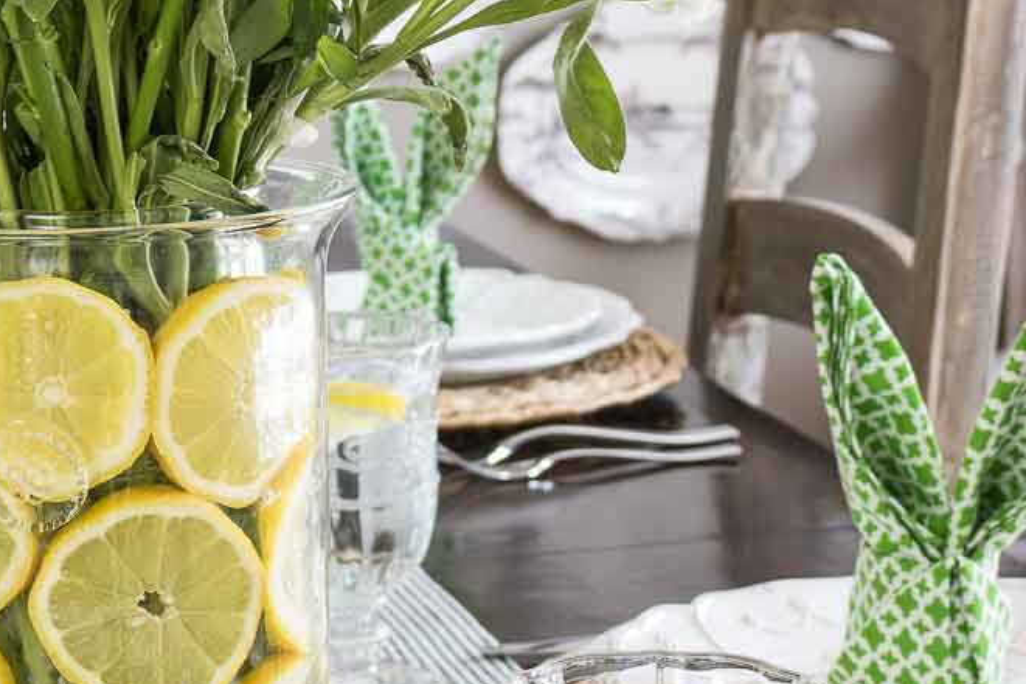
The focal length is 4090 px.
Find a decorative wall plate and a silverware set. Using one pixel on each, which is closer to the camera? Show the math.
Decorative wall plate: at (655, 124), depth ~ 361.4 cm
Silverware set: at (592, 453), depth ~ 184.1 cm
Compare the depths: 184.1 < 361.4
Closer: silverware set
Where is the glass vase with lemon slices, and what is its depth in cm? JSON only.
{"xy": [89, 596], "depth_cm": 129.2}
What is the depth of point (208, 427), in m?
1.30
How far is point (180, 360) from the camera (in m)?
1.29
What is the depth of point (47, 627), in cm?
129.6
